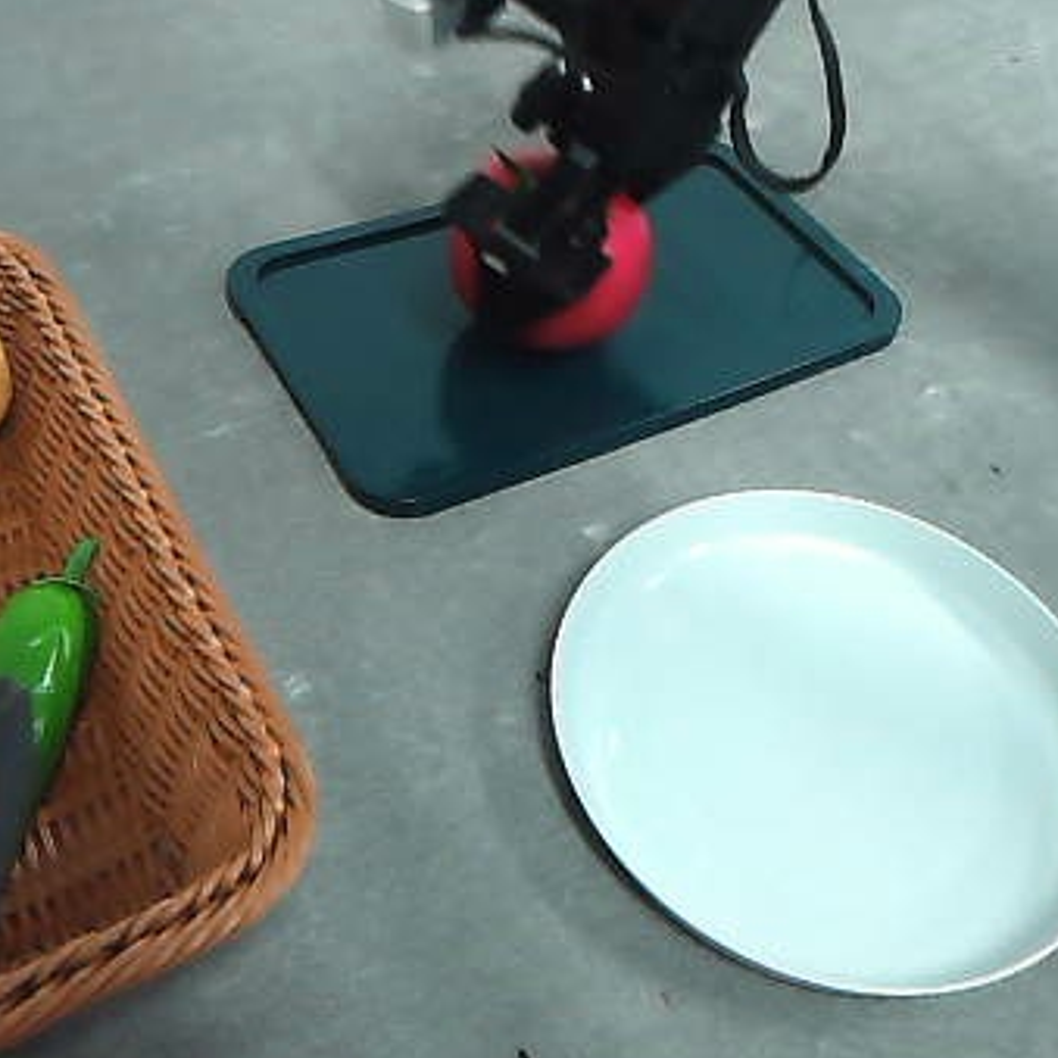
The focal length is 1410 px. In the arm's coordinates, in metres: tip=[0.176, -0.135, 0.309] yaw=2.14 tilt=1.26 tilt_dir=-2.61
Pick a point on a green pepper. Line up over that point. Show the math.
Green pepper: pixel (35, 653)
Going straight down, the gripper lands: below the picture
Offset right in the picture ≈ -0.134 m
Offset up in the picture ≈ 0.196 m
Picture right, in the arm's axes = (cos(yaw), sin(yaw)) = (cos(2.14), sin(2.14)) = (-0.539, 0.842)
Picture up, in the arm's axes = (-sin(yaw), cos(yaw)) = (-0.842, -0.539)
Move = offset right × picture right + offset up × picture up = -0.134 × (-0.539, 0.842) + 0.196 × (-0.842, -0.539) = (-0.093, -0.218) m
Target = tip + move = (0.176, -0.135) + (-0.093, -0.218) = (0.083, -0.353) m
Length of the move = √((-0.093)² + (-0.218)²) = 0.237 m
Lined up to begin with (within 0.02 m)? 0.237 ≥ 0.02, so no
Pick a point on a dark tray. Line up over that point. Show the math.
Dark tray: pixel (447, 416)
Going straight down, the gripper lands: below the picture
Offset right in the picture ≈ -0.023 m
Offset up in the picture ≈ 0.348 m
Picture right, in the arm's axes = (cos(yaw), sin(yaw)) = (cos(2.14), sin(2.14)) = (-0.539, 0.842)
Picture up, in the arm's axes = (-sin(yaw), cos(yaw)) = (-0.842, -0.539)
Move = offset right × picture right + offset up × picture up = -0.023 × (-0.539, 0.842) + 0.348 × (-0.842, -0.539) = (-0.281, -0.207) m
Target = tip + move = (0.176, -0.135) + (-0.281, -0.207) = (-0.105, -0.342) m
Length of the move = √((-0.281)² + (-0.207)²) = 0.349 m
Lined up to begin with (within 0.02 m)? 0.349 ≥ 0.02, so no
